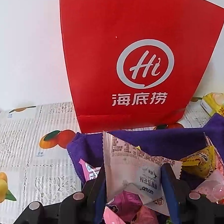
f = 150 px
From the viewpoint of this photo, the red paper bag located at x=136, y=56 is 8 in away.
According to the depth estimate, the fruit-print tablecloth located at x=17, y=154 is 10 in from the camera.
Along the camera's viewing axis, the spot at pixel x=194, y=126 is 13 in out.
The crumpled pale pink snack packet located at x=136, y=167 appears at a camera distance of 4 in.
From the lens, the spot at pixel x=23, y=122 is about 13 in away.
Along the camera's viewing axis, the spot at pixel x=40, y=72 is 13 in out.
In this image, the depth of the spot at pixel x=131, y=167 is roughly 4 in.
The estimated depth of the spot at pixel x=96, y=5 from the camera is 5 in.
